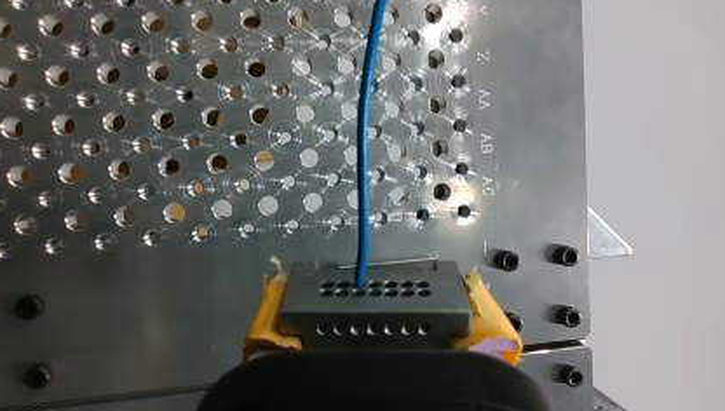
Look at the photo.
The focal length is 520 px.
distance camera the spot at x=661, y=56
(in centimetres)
Estimated at 26.8 cm.
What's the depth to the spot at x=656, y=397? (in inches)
12.1 in or so.
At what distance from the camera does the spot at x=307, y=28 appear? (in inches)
The camera is 9.1 in from the spot at x=307, y=28.
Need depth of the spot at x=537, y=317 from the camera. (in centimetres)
25.4 cm from the camera.
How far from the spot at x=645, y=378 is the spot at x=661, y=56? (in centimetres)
Around 18.1 cm.
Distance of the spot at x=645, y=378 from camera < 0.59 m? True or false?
True
